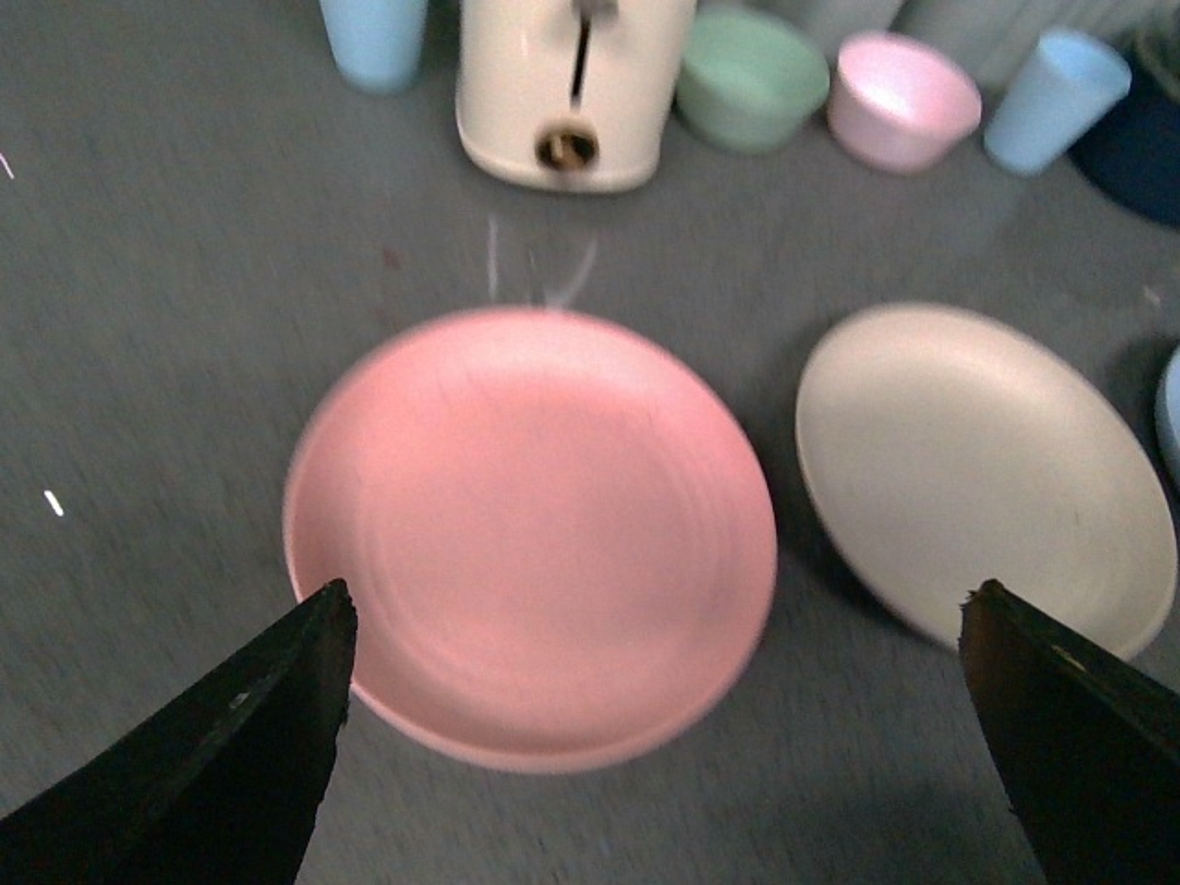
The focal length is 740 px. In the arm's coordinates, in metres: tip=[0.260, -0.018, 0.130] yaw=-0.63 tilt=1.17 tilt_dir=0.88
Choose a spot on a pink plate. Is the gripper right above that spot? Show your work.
Pink plate: at (535, 498)
Going straight down, the gripper lands at: (518, 861)
Offset right in the image: about -0.003 m
Offset up in the image: about 0.159 m
Image right, in the arm's axes = (cos(yaw), sin(yaw)) = (cos(-0.63), sin(-0.63)) = (0.808, -0.589)
Image up, in the arm's axes = (-sin(yaw), cos(yaw)) = (0.589, 0.808)
Move = offset right * image right + offset up * image up = -0.003 * (0.808, -0.589) + 0.159 * (0.589, 0.808) = (0.091, 0.130) m
Target = tip + move = (0.260, -0.018) + (0.091, 0.130) = (0.351, 0.112) m
Distance to move = sqrt(0.091^2 + 0.130^2) = 0.159 m
Lined up (within 0.02 m)? 0.159 >= 0.02, so no
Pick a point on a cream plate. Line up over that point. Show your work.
Cream plate: at (965, 461)
Going straight down, the gripper lands at: (518, 861)
Offset right in the image: about 0.245 m
Offset up in the image: about 0.209 m
Image right, in the arm's axes = (cos(yaw), sin(yaw)) = (cos(-0.63), sin(-0.63)) = (0.808, -0.589)
Image up, in the arm's axes = (-sin(yaw), cos(yaw)) = (0.589, 0.808)
Move = offset right * image right + offset up * image up = 0.245 * (0.808, -0.589) + 0.209 * (0.589, 0.808) = (0.321, 0.025) m
Target = tip + move = (0.260, -0.018) + (0.321, 0.025) = (0.581, 0.007) m
Distance to move = sqrt(0.321^2 + 0.025^2) = 0.322 m
Already lined up (within 0.02 m)? 0.322 >= 0.02, so no
